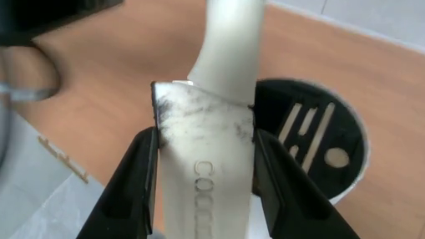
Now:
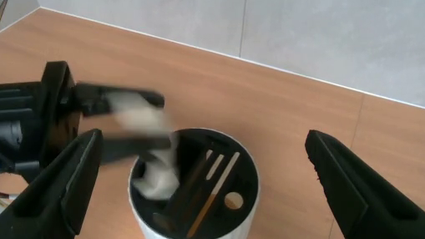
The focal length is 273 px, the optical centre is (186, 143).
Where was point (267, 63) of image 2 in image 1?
[356, 24]
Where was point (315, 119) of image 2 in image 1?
[410, 94]
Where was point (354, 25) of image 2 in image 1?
out of view
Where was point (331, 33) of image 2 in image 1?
out of view
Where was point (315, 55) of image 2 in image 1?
out of view
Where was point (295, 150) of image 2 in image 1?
[382, 129]
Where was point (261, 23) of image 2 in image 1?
out of view
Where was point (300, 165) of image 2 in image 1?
[386, 147]
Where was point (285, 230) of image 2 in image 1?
[365, 219]
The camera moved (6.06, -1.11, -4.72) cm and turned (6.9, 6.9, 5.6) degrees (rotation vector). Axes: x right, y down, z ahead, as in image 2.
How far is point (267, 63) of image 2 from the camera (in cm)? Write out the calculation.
In image 1: (356, 24)
Lens distortion: small
Corrected for the turn = (356, 24) rotated by (-6.9, -6.9, -5.6) degrees = (298, 54)
Shift in x = 298 − 267 = 31 px
Pixels from centre = 298 − 186 = 112 px
Depth = (focal length × move right − pixels from centre × move ahead) ÷ shift = (273 × 6.06 − 112 × (-4.72)) ÷ 31 = (1654.38 − (-528.64)) ÷ 31 = 2183.02 ÷ 31 = 70.4 cm
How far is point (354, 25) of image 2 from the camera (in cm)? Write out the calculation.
In image 1: out of view, so can't triangulate
Depth ≈ 53.1 cm
